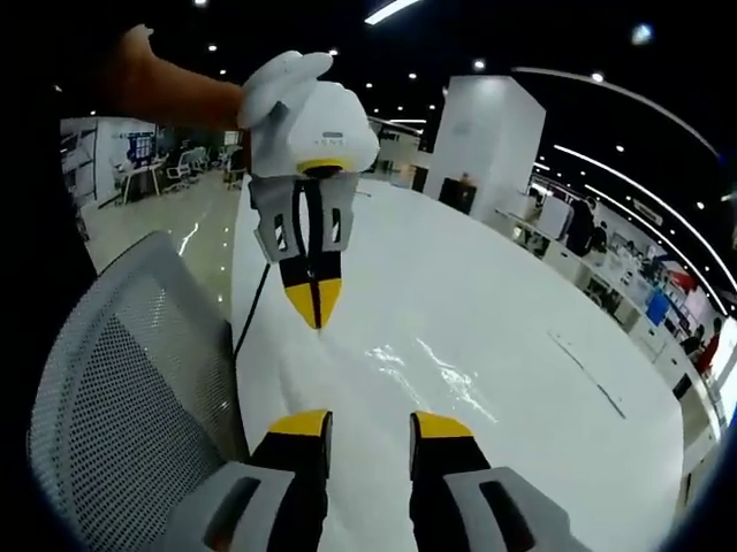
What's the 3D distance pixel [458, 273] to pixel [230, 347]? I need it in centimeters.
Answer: 52.2 cm.
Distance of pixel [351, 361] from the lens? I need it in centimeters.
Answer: 29.2 cm.
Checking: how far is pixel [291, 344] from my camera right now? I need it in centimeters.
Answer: 29.4 cm.
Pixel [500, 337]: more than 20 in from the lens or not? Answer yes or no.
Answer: No.
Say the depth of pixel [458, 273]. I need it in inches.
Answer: 22.9 in.
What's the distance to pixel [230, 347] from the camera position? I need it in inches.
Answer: 10.8 in.
